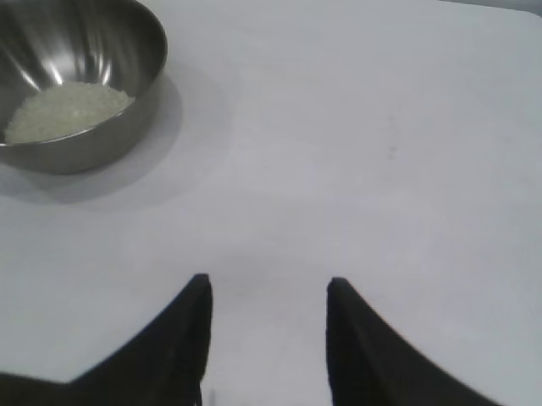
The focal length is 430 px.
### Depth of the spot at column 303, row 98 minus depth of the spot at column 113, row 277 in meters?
0.118 metres

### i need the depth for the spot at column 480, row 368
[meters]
0.318 metres

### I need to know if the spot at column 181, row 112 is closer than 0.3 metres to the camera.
no

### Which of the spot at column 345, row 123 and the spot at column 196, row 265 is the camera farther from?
the spot at column 345, row 123

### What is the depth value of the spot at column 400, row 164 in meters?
0.423 metres

